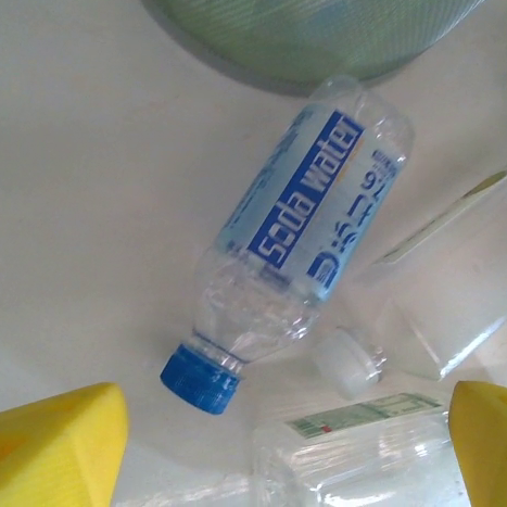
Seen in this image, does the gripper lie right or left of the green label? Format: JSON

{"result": "left"}

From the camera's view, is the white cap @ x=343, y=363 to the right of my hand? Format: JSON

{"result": true}

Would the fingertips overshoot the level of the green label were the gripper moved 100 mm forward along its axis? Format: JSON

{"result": true}

